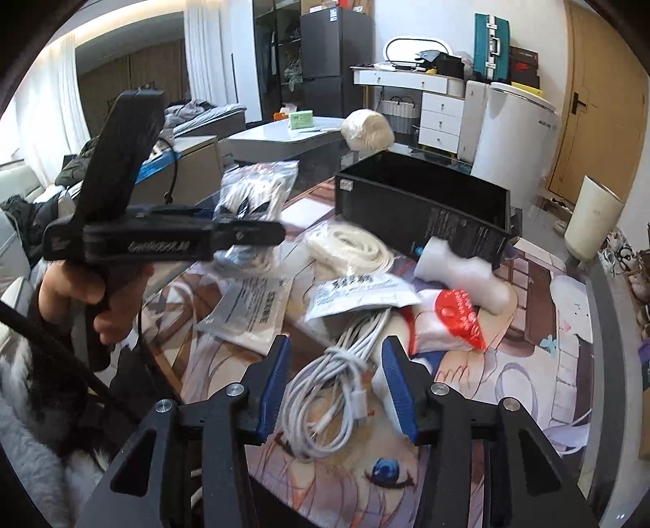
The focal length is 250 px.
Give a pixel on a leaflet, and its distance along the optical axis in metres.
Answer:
(252,309), 0.204 metres

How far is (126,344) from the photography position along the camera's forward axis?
176mm

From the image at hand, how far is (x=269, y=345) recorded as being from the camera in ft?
0.601

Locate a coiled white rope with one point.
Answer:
[349,244]

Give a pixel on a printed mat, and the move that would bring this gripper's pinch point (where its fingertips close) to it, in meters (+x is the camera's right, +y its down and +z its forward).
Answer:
(528,366), offset (0.167, 0.038, 0.032)

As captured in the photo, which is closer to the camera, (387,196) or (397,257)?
(387,196)

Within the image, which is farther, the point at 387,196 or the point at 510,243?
the point at 510,243

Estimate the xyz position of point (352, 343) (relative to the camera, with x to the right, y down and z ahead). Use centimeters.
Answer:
(1.1, 4.4, 17.3)

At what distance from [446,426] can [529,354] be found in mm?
179

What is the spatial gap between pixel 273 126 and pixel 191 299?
1.423 meters

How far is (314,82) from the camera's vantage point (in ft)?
6.171

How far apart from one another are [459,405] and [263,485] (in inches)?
5.12

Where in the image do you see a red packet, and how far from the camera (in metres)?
[459,317], 0.173 metres

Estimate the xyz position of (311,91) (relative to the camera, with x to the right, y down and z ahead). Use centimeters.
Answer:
(-25.6, -192.6, 197.3)

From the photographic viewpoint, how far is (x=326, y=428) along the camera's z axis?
0.143 m

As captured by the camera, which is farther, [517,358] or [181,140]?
[181,140]

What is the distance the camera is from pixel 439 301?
7.38 inches

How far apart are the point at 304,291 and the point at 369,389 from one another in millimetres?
107

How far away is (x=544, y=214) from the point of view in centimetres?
36.4

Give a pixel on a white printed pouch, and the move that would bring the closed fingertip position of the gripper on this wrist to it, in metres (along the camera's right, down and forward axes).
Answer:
[362, 293], offset (0.016, -0.028, 0.045)

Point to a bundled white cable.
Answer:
[337,386]

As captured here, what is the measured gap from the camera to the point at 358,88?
1869mm

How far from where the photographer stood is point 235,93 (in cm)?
248.5
